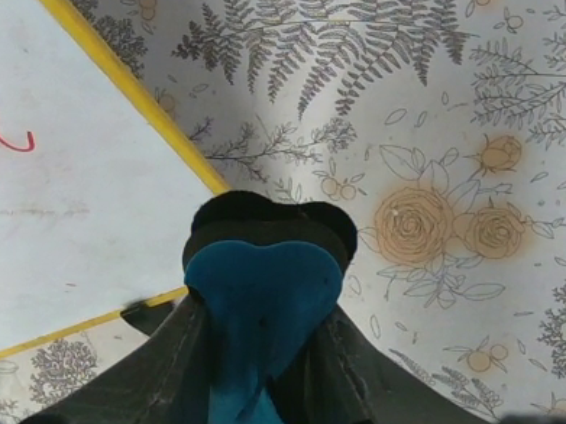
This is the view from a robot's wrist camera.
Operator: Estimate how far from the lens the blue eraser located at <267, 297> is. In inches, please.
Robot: 4.9 in from the camera.
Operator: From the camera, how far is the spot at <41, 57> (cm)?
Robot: Depth: 20.6 cm.
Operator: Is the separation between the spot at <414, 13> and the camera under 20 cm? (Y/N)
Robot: N.
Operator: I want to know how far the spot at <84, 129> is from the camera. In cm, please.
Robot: Maybe 23.2 cm.
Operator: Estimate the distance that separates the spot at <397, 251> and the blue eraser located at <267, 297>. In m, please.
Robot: approx 0.214 m
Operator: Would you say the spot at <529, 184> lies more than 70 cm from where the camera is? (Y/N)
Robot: N.
